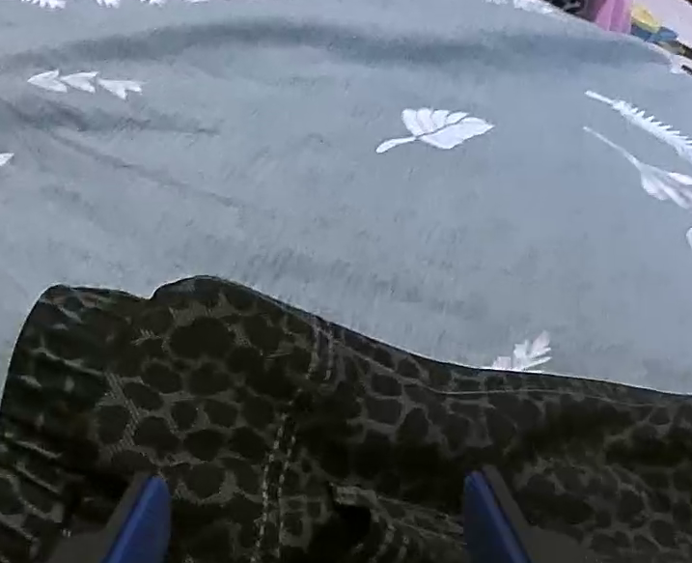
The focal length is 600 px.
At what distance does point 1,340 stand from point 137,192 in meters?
0.098

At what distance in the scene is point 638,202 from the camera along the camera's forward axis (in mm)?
397

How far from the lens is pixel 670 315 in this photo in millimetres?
318

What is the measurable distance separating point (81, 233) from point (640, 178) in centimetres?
39.9

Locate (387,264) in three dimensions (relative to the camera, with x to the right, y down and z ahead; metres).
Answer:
(0.019, -0.008, 0.274)

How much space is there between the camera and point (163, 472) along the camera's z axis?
13.6cm

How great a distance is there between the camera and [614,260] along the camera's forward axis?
335mm

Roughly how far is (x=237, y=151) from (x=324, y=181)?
4.7 centimetres

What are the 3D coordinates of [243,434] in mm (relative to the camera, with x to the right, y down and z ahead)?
(-27, 41, 154)

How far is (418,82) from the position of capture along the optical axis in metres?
0.410

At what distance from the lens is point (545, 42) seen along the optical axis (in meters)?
0.502

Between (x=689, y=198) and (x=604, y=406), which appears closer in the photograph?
(x=604, y=406)

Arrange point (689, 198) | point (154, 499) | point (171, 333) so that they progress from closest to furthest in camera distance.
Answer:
point (154, 499) → point (171, 333) → point (689, 198)

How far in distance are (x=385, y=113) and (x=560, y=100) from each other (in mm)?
193

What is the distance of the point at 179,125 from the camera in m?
0.298

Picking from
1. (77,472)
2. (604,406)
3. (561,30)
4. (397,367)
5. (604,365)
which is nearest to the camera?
(77,472)

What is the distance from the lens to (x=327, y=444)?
171mm

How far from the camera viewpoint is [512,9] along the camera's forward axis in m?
0.522

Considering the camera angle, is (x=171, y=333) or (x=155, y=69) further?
(x=155, y=69)

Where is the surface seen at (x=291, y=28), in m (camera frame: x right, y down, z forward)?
(-0.036, -0.179, 0.392)

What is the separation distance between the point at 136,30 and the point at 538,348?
30.3 cm

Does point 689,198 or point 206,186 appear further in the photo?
point 689,198

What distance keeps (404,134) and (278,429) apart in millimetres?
242
